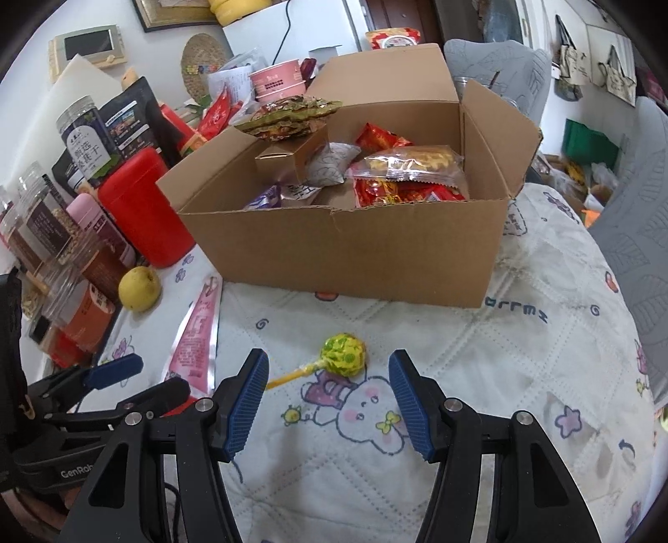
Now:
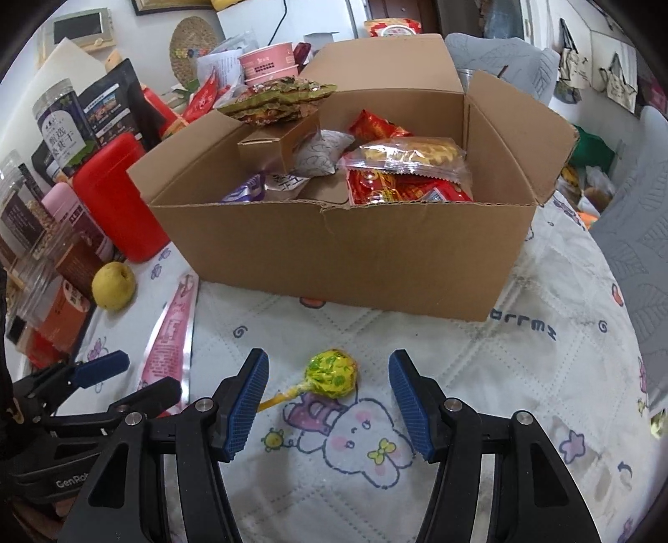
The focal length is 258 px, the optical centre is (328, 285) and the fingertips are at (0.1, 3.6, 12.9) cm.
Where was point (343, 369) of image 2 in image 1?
[353, 348]
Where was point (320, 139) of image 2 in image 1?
[329, 152]
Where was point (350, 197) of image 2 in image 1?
[357, 204]
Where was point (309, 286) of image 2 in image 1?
[322, 281]
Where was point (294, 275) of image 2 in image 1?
[310, 271]
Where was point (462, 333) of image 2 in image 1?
[458, 319]
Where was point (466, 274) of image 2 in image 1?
[455, 263]
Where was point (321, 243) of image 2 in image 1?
[332, 241]
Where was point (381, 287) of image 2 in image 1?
[384, 279]
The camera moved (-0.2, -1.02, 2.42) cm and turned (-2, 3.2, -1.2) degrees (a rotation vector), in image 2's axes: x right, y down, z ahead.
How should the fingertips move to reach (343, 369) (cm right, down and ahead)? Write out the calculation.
Same point in image 1: (353, 348)
Lens distortion: small
Without the rotation = (353, 348) rotated by (2, -3.2, 1.2) degrees = (337, 339)
Disparity in y = 339 - 369 = -30 px
Pixels from centre = 339 - 285 = 54 px
Depth = (focal length * move down - pixels from centre * move ahead) / disparity = (258 * (-1.02) - 54 * 2.42) / (-30) = (-263.16 - 130.68) / (-30) = -393.84 / (-30) = 13.1 cm
Right of the camera = (x - centre x) * depth / focal length = (343 - 328) * 13.1 / 258 = 0.8 cm
Down from the camera = (y - centre y) * depth / focal length = (369 - 285) * 13.1 / 258 = 4.3 cm
From the fingertips = (right, down, depth) - fingertips = (0.8, 4.3, 13.1) - (0.1, 3.6, 12.9) = (0.7, 0.7, 0.2) cm
If I closed now, would that point be between the fingertips? yes
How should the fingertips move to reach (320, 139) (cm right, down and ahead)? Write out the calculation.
Same point in image 1: (329, 152)
Lens distortion: too large to triangulate
Depth by eye ≈ 25.3 cm
Right of the camera ≈ -1.0 cm
Down from the camera ≈ -16.1 cm
From the fingertips = (right, down, depth) - fingertips = (-1.0, -16.1, 25.3) - (0.1, 3.6, 12.9) = (-1.1, -19.7, 12.4) cm
If I closed now, would that point be between the fingertips? no
